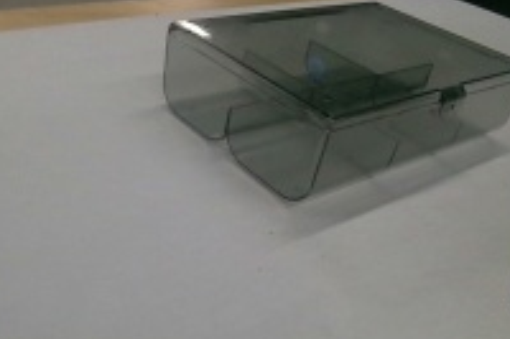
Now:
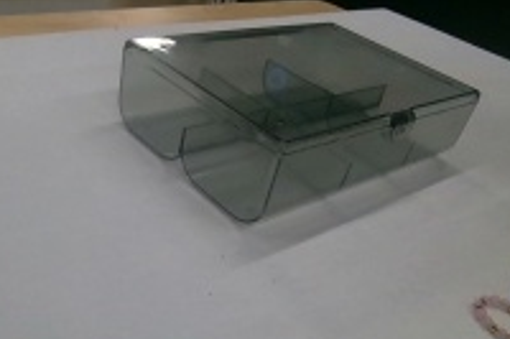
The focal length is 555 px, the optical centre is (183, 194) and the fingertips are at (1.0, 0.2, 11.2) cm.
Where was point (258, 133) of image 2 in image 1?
[305, 110]
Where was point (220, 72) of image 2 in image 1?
[263, 54]
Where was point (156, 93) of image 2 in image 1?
[201, 74]
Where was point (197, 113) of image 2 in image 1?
[242, 93]
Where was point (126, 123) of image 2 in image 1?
[170, 106]
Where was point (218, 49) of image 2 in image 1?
[261, 30]
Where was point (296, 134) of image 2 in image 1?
[343, 111]
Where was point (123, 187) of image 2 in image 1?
[169, 167]
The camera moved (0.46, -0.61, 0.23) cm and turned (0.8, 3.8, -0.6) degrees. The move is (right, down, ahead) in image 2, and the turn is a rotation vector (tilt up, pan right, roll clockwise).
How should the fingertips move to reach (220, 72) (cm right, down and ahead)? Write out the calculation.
In image 1: (263, 54)
Lens distortion: small
Without the rotation = (263, 54) rotated by (-0.8, -3.8, 0.6) degrees = (227, 64)
Parallax in y = 64 - 72 = -8 px, too small to triangulate
Depth ≈ 35.5 cm
Right of the camera = (x - centre x) * depth / focal length = (220 - 183) * 35.5 / 555 = 2.4 cm
Down from the camera = (y - centre y) * depth / focal length = (72 - 194) * 35.5 / 555 = -7.8 cm
From the fingertips = (right, down, depth) - fingertips = (2.4, -7.8, 35.5) - (1.0, 0.2, 11.2) = (1.4, -8.0, 24.3) cm
Between the fingers? no
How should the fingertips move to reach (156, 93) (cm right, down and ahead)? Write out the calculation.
In image 1: (201, 74)
Lens distortion: small
Without the rotation = (201, 74) rotated by (-0.8, -3.8, 0.6) degrees = (165, 82)
Parallax in y = 82 - 93 = -11 px
Pixels from centre = 82 - 194 = -112 px
Depth = (focal length * move down - pixels from centre * move ahead) / parallax = (555 * (-0.61) - (-112) * 0.23) / (-11) = (-338.55 - (-25.76)) / (-11) = -312.79 / (-11) = 28.4 cm
Right of the camera = (x - centre x) * depth / focal length = (156 - 183) * 28.4 / 555 = -1.4 cm
Down from the camera = (y - centre y) * depth / focal length = (93 - 194) * 28.4 / 555 = -5.2 cm
From the fingertips = (right, down, depth) - fingertips = (-1.4, -5.2, 28.4) - (1.0, 0.2, 11.2) = (-2.4, -5.4, 17.2) cm
Between the fingers? no
